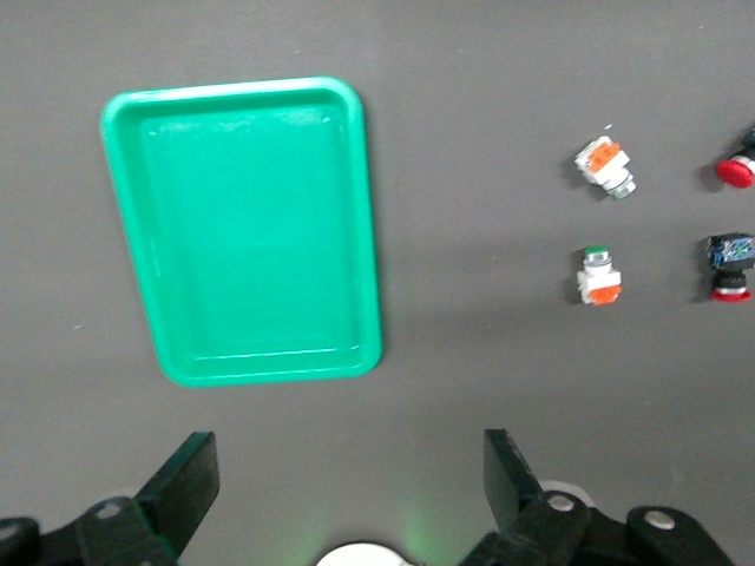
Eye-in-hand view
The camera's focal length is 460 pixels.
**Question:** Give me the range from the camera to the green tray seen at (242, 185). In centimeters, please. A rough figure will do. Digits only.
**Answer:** 50

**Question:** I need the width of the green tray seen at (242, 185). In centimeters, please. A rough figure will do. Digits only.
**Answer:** 26

